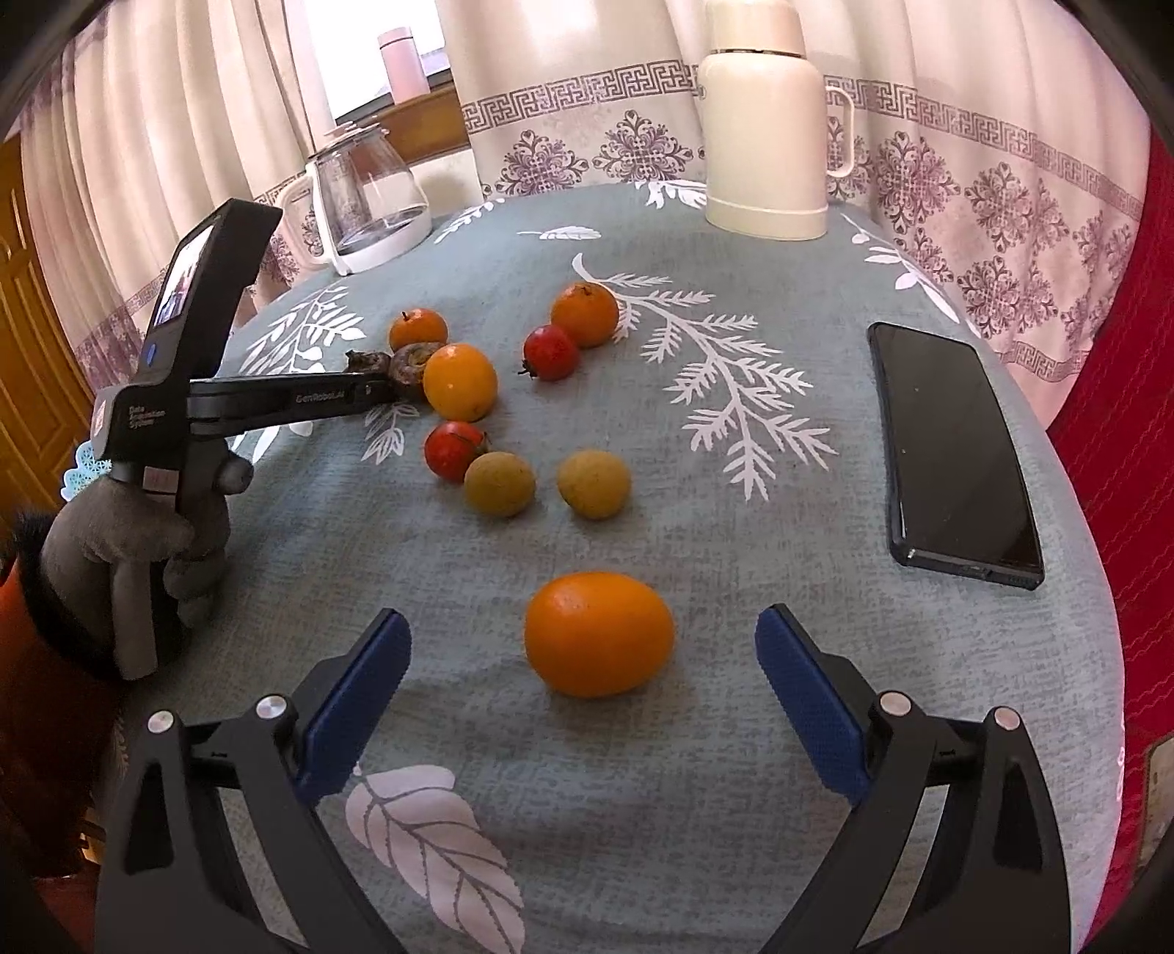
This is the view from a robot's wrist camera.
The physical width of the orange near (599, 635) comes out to 4 centimetres.
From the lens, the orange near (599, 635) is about 11 centimetres away.
